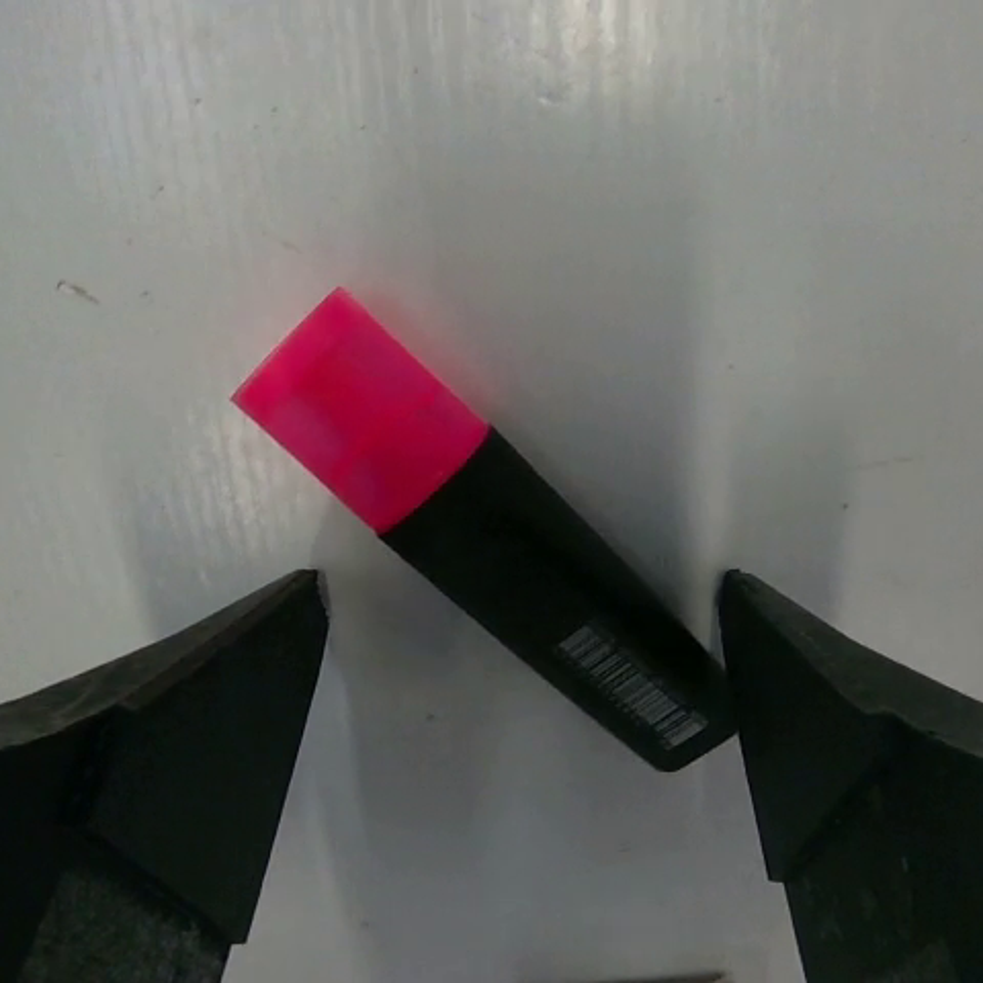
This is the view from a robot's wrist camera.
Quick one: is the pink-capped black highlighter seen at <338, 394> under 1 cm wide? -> No.
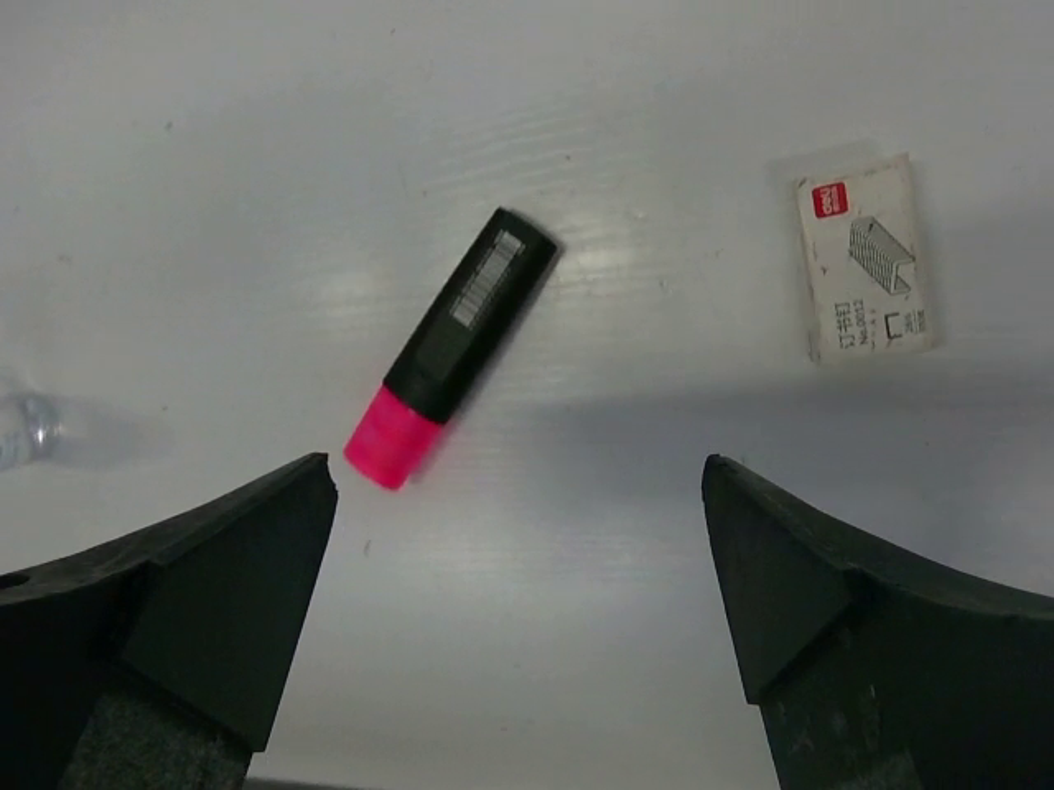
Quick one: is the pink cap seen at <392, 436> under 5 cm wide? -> Yes.
